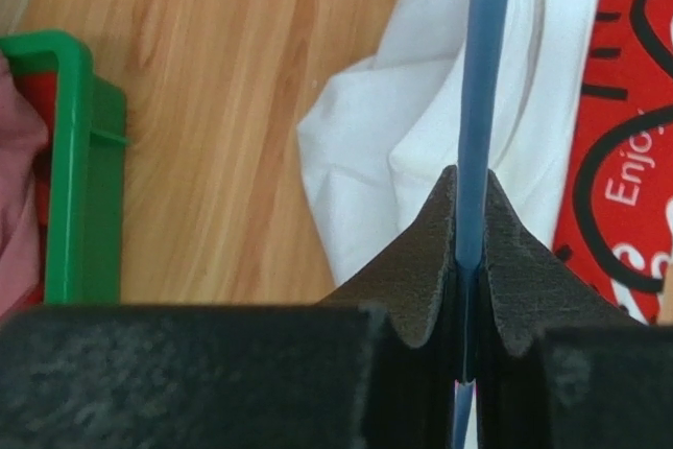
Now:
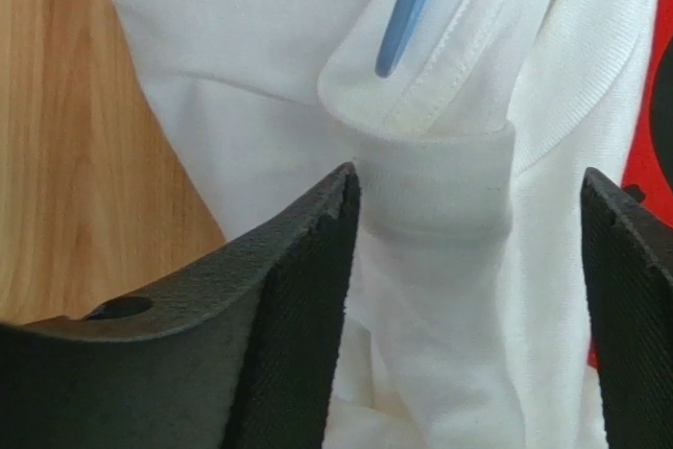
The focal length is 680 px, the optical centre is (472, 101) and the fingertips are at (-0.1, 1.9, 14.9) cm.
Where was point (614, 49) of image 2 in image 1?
[545, 154]
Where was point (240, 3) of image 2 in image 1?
[355, 129]
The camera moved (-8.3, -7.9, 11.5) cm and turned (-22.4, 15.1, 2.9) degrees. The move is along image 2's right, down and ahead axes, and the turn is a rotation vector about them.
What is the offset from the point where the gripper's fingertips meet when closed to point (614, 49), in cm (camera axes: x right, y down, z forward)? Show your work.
In image 1: (545, 154)
Lens distortion: small
Without the rotation = (545, 154) rotated by (22.4, -15.1, -2.9) degrees = (357, -121)
Disparity in x = 357 − 614 = -257 px
Pixels from centre = 357 − 472 = -115 px
Depth = (focal length × move right − pixels from centre × move ahead) / disparity = (680 × (-8.3) − (-115) × 11.5) / (-257) = (-5644 − (-1322.5)) / (-257) = -4321.5 / (-257) = 16.8 cm
Right of the camera = (x − centre x) × depth / focal length = (614 − 472) × 16.8 / 680 = 3.5 cm
Down from the camera = (y − centre y) × depth / focal length = (49 − 101) × 16.8 / 680 = -1.3 cm
From the fingertips = (right, down, depth) − fingertips = (3.5, -1.3, 16.8) − (-0.1, 1.9, 14.9) = (3.6, -3.2, 1.9) cm
Would closing now pinch that exact spot? no
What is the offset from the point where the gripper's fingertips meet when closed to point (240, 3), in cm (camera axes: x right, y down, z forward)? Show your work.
In image 1: (355, 129)
Lens distortion: small
Without the rotation = (355, 129) rotated by (22.4, -15.1, -2.9) degrees = (134, -147)
Disparity in y = -147 − 3 = -150 px
Pixels from centre = -147 − 101 = -248 px
Depth = (focal length × move down − pixels from centre × move ahead) / disparity = (680 × (-7.9) − (-248) × 11.5) / (-150) = (-5372 − (-2852)) / (-150) = -2520 / (-150) = 16.8 cm
Right of the camera = (x − centre x) × depth / focal length = (240 − 472) × 16.8 / 680 = -5.7 cm
Down from the camera = (y − centre y) × depth / focal length = (3 − 101) × 16.8 / 680 = -2.4 cm
From the fingertips = (right, down, depth) − fingertips = (-5.7, -2.4, 16.8) − (-0.1, 1.9, 14.9) = (-5.6, -4.3, 1.9) cm
Would closing now pinch that exact spot? no
